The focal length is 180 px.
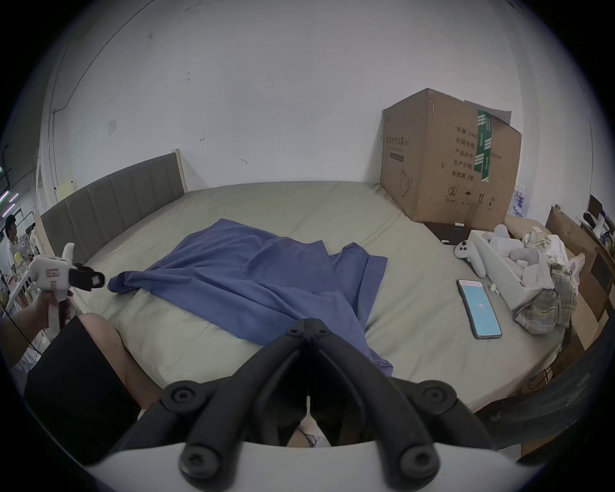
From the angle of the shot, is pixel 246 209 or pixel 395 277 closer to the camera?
pixel 395 277

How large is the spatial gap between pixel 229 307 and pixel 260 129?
3.848 feet

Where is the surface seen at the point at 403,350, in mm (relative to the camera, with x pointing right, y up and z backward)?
(148, -162, -228)

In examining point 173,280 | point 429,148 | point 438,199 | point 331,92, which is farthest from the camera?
point 331,92

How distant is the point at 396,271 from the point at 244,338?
0.34m

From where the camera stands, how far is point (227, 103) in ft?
3.04

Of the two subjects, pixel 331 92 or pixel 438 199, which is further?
pixel 331 92

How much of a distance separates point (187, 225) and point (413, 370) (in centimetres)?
84.5

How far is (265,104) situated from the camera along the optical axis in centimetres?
92.9

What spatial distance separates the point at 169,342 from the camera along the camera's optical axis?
23.0 centimetres

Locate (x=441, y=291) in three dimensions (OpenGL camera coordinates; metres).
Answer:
(0.291, -0.098, -0.320)

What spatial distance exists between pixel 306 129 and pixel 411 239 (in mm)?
938

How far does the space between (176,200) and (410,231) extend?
4.789ft

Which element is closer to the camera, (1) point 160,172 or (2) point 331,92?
(2) point 331,92

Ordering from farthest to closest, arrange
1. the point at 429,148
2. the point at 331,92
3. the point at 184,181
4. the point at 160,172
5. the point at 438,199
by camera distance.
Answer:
1. the point at 184,181
2. the point at 160,172
3. the point at 331,92
4. the point at 438,199
5. the point at 429,148

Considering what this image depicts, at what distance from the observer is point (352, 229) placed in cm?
55.9

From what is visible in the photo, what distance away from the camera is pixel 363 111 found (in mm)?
894

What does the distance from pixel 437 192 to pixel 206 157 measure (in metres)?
1.47

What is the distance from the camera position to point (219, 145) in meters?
1.10

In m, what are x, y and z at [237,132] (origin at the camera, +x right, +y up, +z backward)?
(-0.486, 0.788, -1.045)

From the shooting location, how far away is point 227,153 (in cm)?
113.1

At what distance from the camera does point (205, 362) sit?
212 mm

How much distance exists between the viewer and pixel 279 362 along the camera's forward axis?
6.9 centimetres
